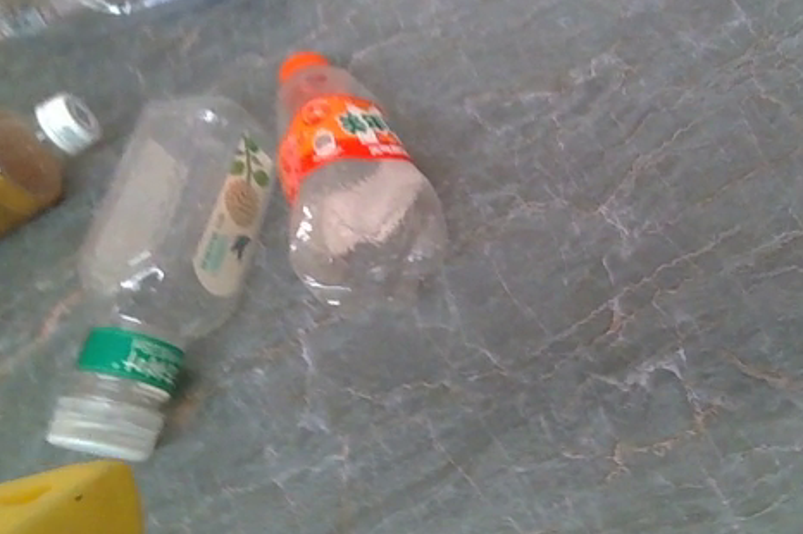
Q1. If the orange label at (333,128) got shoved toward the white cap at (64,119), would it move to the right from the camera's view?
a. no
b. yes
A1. a. no

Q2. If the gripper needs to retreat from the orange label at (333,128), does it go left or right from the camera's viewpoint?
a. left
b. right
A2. b. right

